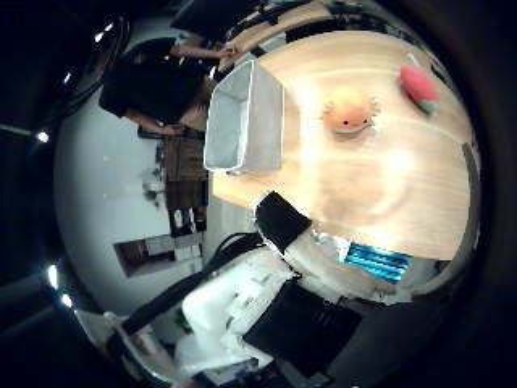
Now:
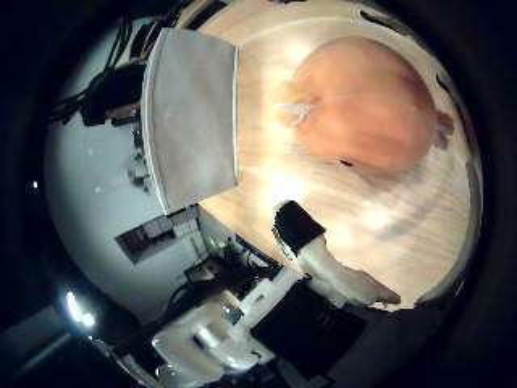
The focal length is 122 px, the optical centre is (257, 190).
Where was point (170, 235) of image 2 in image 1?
[170, 257]
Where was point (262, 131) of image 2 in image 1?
[299, 130]
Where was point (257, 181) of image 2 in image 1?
[295, 160]
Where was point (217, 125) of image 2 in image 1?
[273, 125]
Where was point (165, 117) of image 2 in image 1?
[254, 109]
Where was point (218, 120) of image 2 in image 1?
[274, 123]
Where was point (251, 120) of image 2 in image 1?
[292, 125]
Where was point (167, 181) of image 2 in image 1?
[247, 142]
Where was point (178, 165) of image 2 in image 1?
[254, 136]
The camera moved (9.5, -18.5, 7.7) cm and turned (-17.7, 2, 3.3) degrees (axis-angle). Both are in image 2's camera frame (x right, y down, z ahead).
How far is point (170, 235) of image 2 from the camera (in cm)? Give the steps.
Same point in image 1: (170, 257)
Lens distortion: too large to triangulate
Depth ~ 279.4 cm
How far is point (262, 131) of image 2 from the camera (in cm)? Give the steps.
Same point in image 1: (299, 130)
Lens distortion: too large to triangulate
Depth ~ 19.3 cm
